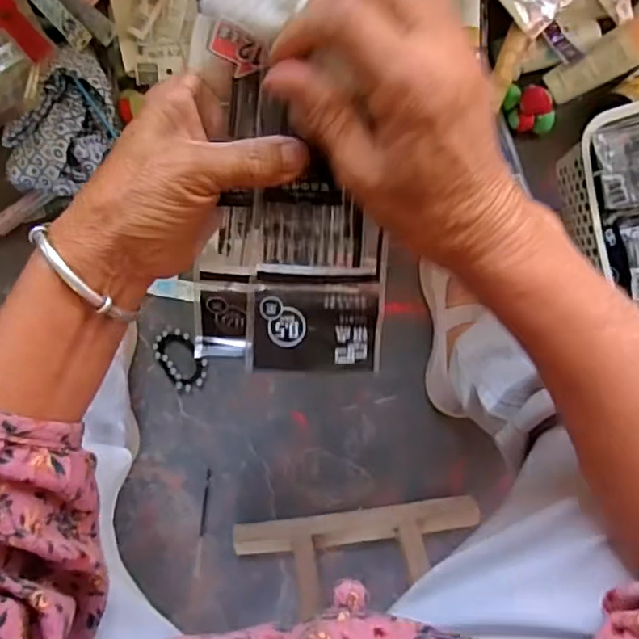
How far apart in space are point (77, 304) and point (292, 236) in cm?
10.3

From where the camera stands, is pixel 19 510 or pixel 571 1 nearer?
pixel 19 510

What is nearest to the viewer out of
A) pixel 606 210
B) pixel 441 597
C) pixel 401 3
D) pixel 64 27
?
pixel 401 3

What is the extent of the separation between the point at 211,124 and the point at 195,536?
2.017ft

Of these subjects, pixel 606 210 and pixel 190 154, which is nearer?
pixel 190 154

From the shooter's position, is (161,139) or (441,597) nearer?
(161,139)

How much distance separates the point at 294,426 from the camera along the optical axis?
75.9 cm

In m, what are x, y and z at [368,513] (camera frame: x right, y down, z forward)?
(0.058, 0.237, 0.761)

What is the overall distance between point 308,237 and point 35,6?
2.088 feet

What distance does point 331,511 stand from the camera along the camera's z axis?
0.767m

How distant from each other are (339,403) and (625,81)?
0.514 metres

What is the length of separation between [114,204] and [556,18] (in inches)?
26.84

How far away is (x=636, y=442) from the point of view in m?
0.250

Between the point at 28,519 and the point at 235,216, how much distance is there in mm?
163

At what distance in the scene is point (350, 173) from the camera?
0.235m

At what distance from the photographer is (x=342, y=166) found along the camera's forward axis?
0.236 m

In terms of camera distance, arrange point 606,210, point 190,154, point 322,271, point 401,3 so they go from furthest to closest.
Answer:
point 606,210
point 322,271
point 190,154
point 401,3

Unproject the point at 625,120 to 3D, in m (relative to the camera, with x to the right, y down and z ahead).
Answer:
(0.262, -0.172, 0.522)

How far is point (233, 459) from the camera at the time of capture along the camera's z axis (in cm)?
77.2

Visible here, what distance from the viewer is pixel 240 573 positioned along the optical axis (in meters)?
0.761

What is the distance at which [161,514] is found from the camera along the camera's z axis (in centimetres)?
75.5

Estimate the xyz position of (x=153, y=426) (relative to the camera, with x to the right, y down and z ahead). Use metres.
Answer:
(-0.212, 0.136, 0.759)

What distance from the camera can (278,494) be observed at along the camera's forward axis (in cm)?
75.9
